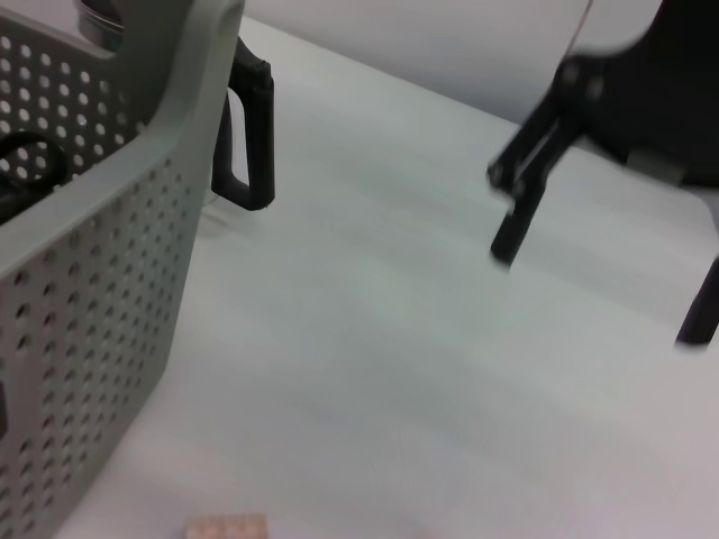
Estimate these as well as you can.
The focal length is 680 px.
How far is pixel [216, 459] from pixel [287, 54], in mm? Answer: About 518 mm apart.
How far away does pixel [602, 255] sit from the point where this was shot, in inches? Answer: Maybe 22.2 in.
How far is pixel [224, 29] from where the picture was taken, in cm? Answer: About 21.6 cm.
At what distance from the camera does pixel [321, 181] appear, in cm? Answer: Somewhere near 53.1 cm.
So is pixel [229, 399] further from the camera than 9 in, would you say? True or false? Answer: true
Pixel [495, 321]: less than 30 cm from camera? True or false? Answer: false
